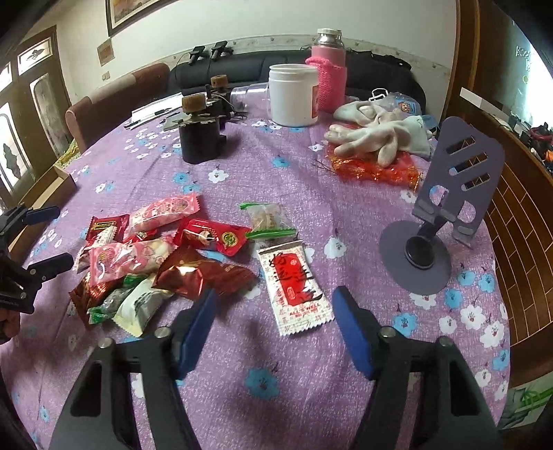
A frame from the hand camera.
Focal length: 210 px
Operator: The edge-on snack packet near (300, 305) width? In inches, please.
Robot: 1.3 inches.
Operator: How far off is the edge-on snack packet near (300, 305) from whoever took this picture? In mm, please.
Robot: 138 millimetres.
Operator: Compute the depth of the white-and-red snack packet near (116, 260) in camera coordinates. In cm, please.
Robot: 14.5 centimetres.
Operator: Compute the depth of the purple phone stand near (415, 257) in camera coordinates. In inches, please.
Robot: 6.3 inches.
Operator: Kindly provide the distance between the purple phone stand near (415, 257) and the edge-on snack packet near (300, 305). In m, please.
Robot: 0.115 metres.
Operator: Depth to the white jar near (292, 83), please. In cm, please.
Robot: 27.0 centimetres.
